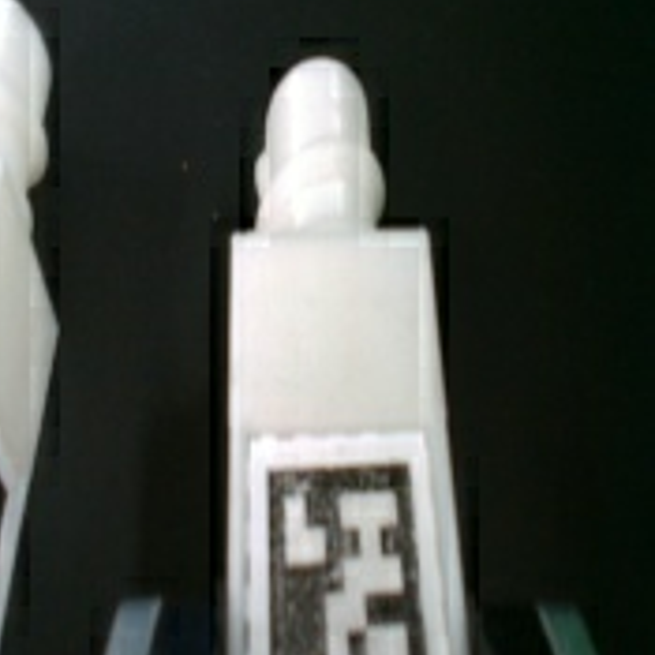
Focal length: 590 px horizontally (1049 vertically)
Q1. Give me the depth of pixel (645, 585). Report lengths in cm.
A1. 11.3 cm

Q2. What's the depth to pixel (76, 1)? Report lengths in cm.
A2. 13.9 cm

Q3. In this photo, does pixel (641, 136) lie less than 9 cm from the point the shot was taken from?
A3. No

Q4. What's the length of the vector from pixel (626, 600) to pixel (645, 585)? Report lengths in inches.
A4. 0.2 in

